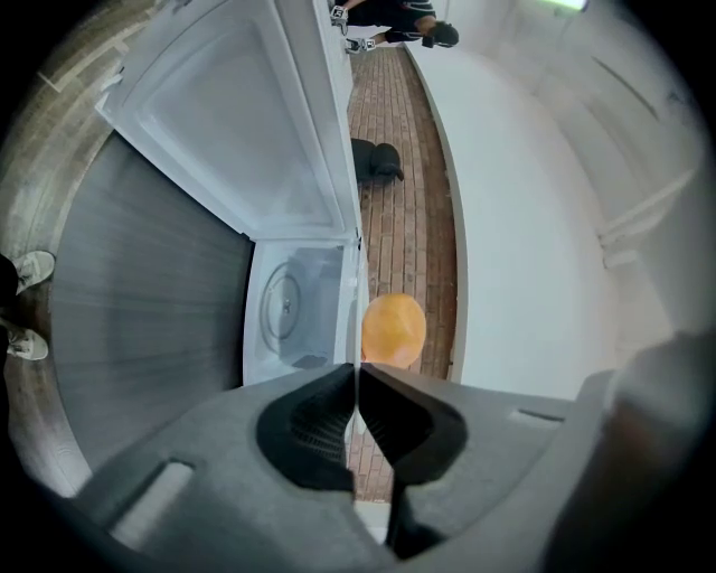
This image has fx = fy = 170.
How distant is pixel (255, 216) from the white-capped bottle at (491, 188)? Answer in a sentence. No white-capped bottle in view, so I can't say.
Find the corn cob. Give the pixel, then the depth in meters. I can't see the corn cob here.
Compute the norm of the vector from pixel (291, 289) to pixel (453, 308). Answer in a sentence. It's about 0.72 m.
